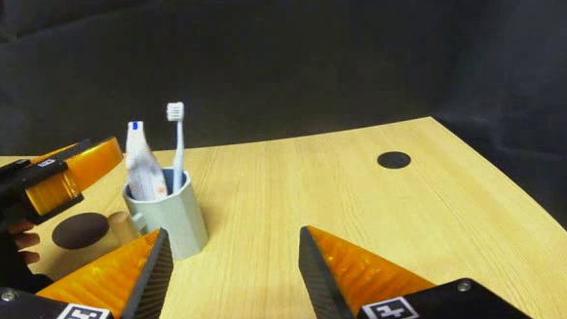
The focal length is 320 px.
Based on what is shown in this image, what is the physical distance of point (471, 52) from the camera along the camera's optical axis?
1.608ft

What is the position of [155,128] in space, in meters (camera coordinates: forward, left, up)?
(0.576, 0.250, 0.064)

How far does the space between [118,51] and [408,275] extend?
1.794ft

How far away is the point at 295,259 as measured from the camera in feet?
1.115

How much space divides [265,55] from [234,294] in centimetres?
39.9

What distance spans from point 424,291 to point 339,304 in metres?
0.028

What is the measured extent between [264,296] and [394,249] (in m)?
0.150

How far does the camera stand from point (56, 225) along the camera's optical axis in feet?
1.298

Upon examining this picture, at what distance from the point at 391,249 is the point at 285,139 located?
33.8 centimetres

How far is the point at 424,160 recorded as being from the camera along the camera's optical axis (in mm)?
476

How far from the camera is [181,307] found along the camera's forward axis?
0.933 feet

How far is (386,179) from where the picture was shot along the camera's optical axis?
453 mm

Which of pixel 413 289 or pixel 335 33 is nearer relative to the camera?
pixel 413 289

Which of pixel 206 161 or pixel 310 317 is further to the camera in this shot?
pixel 206 161

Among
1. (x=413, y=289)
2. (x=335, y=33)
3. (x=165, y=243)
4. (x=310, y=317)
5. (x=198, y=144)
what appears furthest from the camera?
(x=198, y=144)

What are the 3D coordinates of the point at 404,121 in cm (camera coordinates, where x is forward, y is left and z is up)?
(60.2, -24.9, 7.6)

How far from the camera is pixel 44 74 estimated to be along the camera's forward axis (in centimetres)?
47.1

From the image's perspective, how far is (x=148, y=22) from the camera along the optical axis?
42.5 centimetres

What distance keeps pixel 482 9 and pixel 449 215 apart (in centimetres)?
40.8

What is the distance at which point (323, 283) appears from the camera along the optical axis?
0.112 m

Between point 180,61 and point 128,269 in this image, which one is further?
point 180,61

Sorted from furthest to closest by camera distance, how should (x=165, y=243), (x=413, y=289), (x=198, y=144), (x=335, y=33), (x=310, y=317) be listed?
(x=198, y=144)
(x=335, y=33)
(x=310, y=317)
(x=165, y=243)
(x=413, y=289)

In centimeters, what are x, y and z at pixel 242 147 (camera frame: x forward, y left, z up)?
(59.3, 7.8, 2.5)
